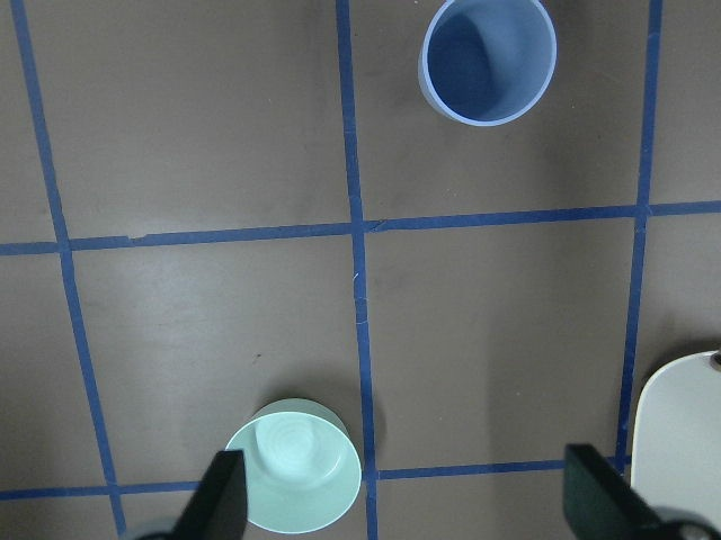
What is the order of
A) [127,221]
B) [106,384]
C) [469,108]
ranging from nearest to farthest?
[469,108] < [127,221] < [106,384]

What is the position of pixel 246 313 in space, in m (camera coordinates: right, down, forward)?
(-0.100, 0.037, 0.449)

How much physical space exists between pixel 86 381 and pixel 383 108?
1.148 ft

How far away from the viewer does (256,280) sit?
442 millimetres

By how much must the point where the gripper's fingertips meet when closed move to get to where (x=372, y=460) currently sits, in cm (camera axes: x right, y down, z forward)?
(-0.3, 12.0, 32.9)

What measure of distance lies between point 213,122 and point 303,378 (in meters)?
0.229

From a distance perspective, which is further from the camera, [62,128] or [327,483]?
[327,483]

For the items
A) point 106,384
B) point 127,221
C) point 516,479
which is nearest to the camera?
point 127,221

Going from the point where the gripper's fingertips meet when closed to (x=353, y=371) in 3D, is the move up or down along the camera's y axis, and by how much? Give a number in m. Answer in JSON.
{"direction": "down", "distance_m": 0.033}

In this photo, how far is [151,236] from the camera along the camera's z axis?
43.1 centimetres

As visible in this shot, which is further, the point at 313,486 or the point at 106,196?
the point at 313,486

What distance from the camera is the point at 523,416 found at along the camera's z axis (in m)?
0.479

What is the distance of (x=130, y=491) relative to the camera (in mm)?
494

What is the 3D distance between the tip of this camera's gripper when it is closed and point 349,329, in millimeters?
295

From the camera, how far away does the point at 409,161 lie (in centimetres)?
41.8

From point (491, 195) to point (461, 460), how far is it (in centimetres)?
24.8

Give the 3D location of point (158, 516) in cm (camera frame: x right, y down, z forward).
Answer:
(-19.7, 23.8, 50.2)

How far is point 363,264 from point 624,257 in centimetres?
22.0

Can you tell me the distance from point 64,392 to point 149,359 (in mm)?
85

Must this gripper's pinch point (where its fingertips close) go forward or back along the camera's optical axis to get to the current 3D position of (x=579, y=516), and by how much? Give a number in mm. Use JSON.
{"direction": "back", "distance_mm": 26}

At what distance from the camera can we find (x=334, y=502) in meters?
0.464

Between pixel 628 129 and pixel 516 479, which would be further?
pixel 516 479

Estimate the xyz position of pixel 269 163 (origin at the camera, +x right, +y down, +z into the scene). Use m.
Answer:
(-0.074, -0.085, 0.417)

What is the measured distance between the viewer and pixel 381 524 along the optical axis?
19.99 inches

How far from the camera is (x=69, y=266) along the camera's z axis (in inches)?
17.19

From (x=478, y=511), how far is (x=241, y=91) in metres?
0.435

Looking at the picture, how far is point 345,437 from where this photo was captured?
430 millimetres
